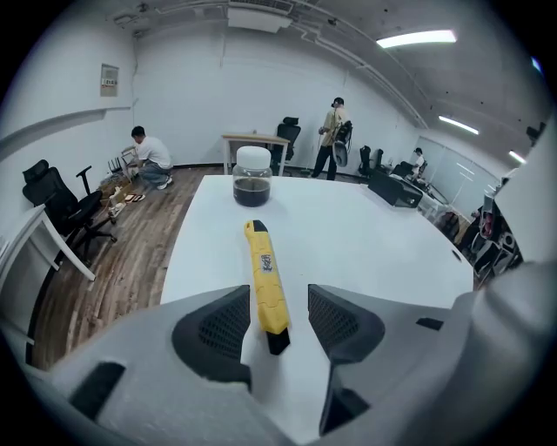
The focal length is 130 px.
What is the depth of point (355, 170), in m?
3.452
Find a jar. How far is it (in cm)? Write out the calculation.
Location: (252, 174)
Edge pixels: (252, 146), (252, 206)
Size in pixels = 206 - 146 = 60 px
Actual size ≈ 10.7 cm
Distance from the camera = focal length × actual size / size in pixels = 130 × 10.7 / 60 = 23.2 cm
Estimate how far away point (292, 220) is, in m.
0.242
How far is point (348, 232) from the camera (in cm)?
24.3
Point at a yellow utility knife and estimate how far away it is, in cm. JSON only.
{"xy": [271, 304], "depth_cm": 11.2}
